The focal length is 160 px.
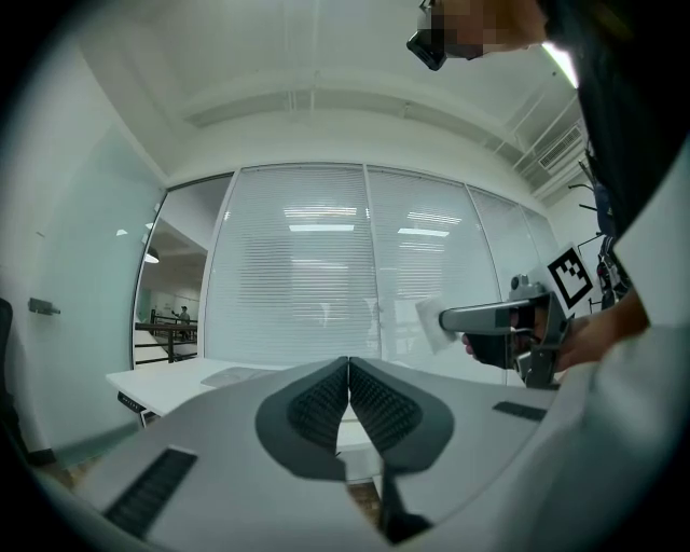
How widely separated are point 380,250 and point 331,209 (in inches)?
16.80

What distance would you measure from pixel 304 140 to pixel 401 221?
3.764ft

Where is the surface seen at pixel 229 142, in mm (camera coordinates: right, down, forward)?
(-1159, -1322, 1130)

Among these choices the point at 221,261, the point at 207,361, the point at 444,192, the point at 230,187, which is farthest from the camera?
the point at 444,192

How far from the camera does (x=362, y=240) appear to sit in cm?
100.6

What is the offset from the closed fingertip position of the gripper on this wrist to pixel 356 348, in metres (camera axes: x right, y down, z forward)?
(0.048, 0.343, 0.728)

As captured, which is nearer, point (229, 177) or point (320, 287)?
point (320, 287)

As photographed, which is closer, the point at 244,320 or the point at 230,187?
the point at 244,320

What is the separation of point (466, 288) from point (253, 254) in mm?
1433

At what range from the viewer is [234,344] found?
0.775m

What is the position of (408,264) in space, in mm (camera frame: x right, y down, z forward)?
(393, -71, 991)

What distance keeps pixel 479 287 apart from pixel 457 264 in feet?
0.825

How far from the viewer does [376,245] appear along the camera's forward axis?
39.52 inches

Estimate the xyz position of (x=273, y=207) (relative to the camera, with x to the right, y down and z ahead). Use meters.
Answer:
(-0.498, -0.469, 1.012)

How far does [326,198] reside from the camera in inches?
41.97

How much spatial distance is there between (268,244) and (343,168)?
83.1 centimetres

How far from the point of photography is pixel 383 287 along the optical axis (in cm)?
93.6

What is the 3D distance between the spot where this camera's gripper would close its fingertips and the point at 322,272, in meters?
0.837

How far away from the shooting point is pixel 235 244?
3.027 feet

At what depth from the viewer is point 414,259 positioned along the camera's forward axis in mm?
1007

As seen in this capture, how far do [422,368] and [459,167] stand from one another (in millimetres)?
1978

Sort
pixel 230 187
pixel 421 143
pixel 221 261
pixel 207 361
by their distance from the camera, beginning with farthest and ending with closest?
1. pixel 421 143
2. pixel 230 187
3. pixel 221 261
4. pixel 207 361

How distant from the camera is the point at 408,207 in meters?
1.117

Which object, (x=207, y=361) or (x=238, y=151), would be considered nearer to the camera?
(x=207, y=361)

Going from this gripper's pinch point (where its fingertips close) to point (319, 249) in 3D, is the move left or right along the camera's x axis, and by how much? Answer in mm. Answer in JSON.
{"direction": "left", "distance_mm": 167}

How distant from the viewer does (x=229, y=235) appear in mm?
932

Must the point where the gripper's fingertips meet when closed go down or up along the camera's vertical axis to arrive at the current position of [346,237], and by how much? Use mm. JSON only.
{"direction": "up", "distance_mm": 293}
